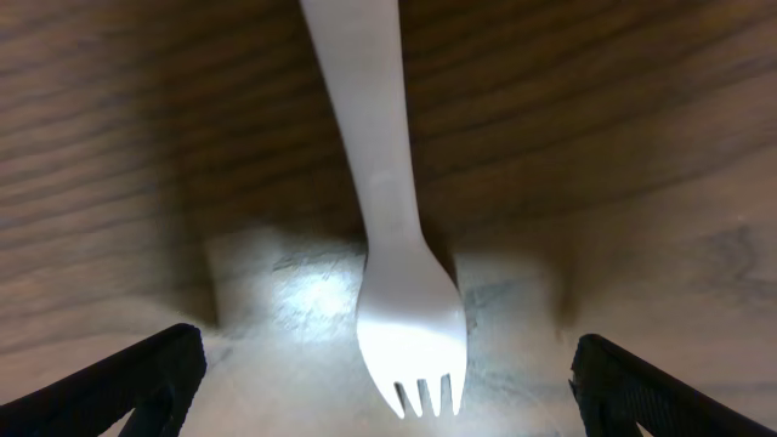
[request] how much do i slide the jaws over and up or down so they're lined up on the white fork at <391, 231>
1) 0.00 m to the right and 0.03 m up
2) 0.00 m to the right and 0.03 m down
[reply] 1) 0.00 m to the right and 0.03 m up
[request] How far away does the white fork at <391, 231> sit from the point where this was shot?
1) 0.14 m
2) 0.06 m
3) 0.09 m
[reply] 3) 0.09 m
